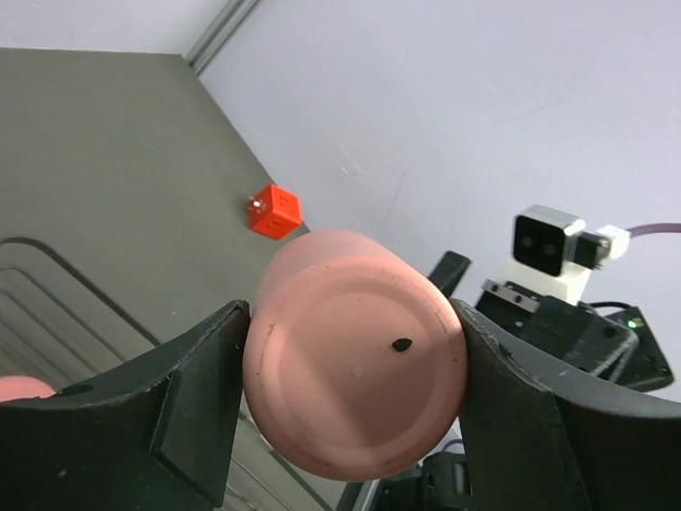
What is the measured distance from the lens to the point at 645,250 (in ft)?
2.10

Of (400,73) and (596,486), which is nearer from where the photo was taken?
(596,486)

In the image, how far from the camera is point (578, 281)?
30.4 cm

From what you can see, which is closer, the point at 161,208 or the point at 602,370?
the point at 602,370

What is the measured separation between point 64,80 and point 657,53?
770mm

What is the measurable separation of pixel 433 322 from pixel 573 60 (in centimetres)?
62.5

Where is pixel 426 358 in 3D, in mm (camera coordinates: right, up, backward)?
(23, -28, -114)

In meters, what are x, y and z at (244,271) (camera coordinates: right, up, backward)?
(-0.141, -0.024, -0.633)

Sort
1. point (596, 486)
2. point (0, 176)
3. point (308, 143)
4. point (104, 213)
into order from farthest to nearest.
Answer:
point (308, 143) > point (104, 213) > point (0, 176) > point (596, 486)

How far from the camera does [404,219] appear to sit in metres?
0.77

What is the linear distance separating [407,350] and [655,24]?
650 millimetres

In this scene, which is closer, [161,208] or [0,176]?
[0,176]

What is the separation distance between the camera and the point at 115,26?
60.4 cm

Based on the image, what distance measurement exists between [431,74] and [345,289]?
0.64m

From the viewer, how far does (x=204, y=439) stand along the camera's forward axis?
0.10m

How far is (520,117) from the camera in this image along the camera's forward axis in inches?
24.99

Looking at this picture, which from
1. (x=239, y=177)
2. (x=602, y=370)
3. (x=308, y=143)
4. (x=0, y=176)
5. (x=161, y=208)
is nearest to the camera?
(x=602, y=370)

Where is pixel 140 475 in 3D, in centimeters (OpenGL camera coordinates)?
(-3.4, -3.8, -7.3)

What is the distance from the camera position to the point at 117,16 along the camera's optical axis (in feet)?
1.93

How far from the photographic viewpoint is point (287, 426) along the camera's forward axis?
0.11 metres

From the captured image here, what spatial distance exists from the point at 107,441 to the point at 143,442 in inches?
0.46

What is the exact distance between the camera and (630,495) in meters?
0.06

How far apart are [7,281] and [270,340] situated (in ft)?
1.35
